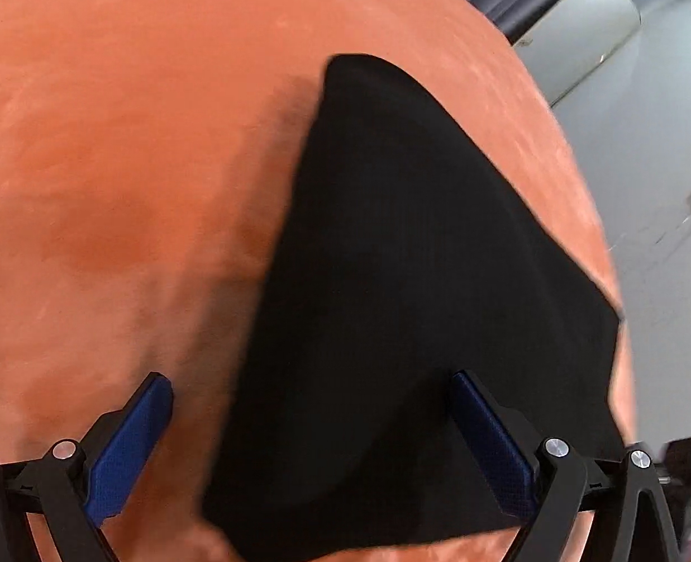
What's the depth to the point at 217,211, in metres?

0.141 metres

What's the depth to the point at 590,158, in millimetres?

1471 millimetres

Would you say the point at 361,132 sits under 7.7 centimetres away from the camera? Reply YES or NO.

NO

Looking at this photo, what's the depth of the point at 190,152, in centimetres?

14.3 centimetres

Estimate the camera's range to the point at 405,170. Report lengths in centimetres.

16.3 centimetres

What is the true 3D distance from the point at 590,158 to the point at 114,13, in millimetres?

2068 millimetres

